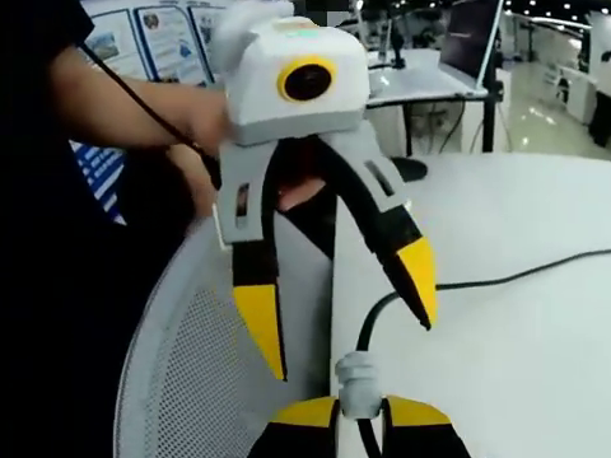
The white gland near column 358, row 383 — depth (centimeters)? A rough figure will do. Around 10 cm
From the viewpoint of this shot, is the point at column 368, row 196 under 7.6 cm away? No
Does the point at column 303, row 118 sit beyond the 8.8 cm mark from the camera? Yes
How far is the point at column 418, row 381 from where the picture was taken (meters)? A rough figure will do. Around 0.22 m
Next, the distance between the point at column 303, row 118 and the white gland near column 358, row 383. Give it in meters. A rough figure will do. Around 0.13 m
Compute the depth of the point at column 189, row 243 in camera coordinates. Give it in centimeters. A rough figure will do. Around 25 cm
